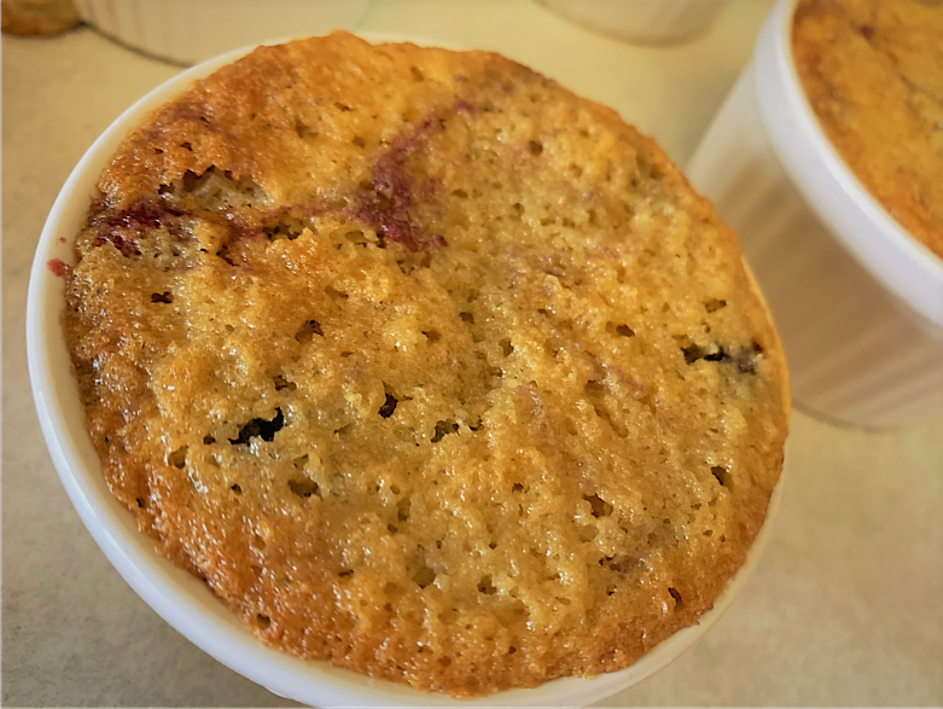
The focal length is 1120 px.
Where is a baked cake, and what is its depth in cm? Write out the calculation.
Position in the image: (426, 366)
Edges: (100, 179), (746, 547)
Size in the image = √((746 − 100)² + (547 − 179)²) = 743 px
Actual size ≈ 8.4 cm
Distance from the camera = focal length × actual size ÷ size in the image = 1120 × 8.4 ÷ 743 = 12.7 cm
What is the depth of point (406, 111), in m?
0.143
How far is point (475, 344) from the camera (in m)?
0.132
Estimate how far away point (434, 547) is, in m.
0.118
